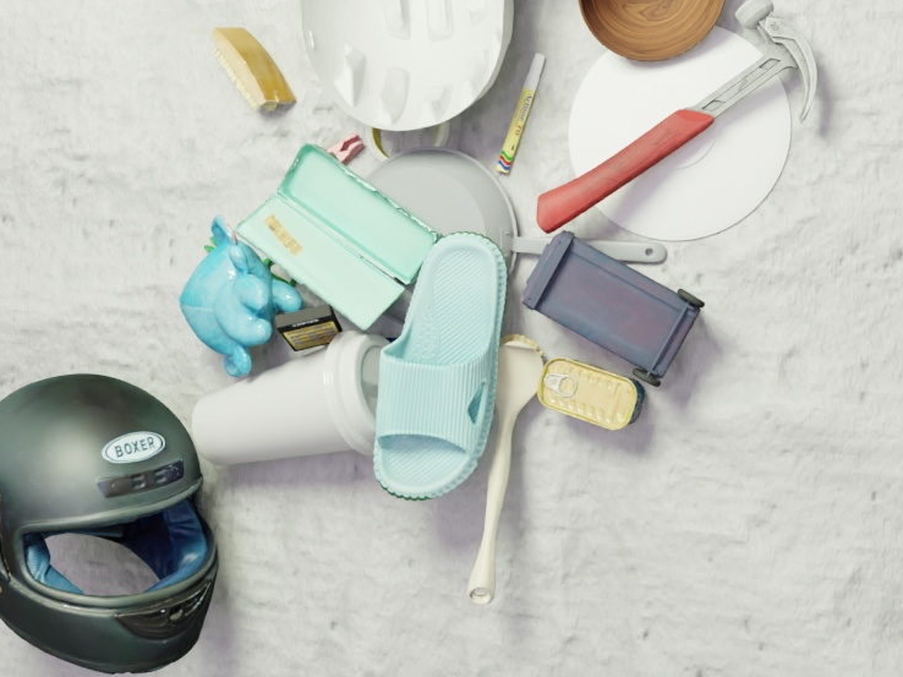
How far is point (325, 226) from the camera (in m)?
1.159
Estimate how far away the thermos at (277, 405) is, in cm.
120.3
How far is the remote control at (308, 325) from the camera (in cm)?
116.9
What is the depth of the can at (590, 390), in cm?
113.5
